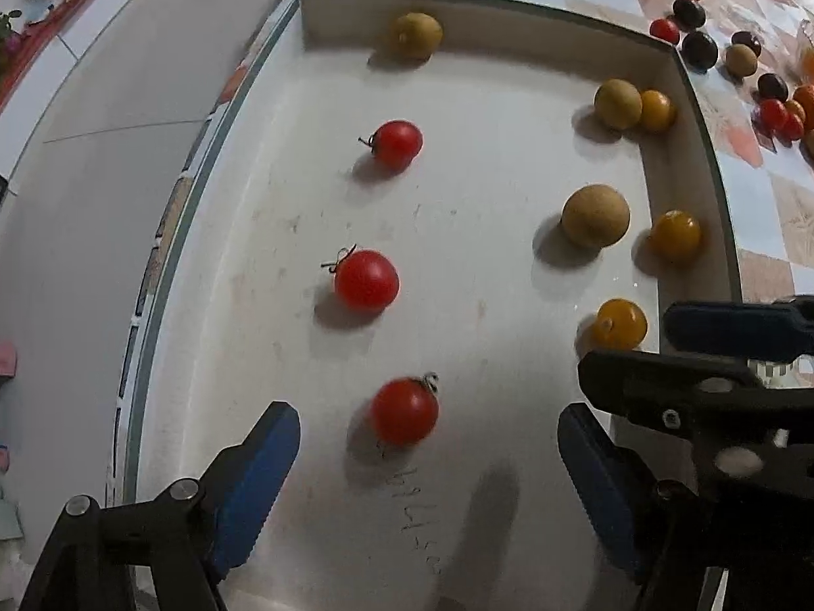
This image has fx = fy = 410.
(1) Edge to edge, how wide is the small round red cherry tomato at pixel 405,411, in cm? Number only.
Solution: 2.3
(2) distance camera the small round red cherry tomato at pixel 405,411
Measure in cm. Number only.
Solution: 12.3
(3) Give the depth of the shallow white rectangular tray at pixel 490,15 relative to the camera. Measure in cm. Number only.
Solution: 17.3
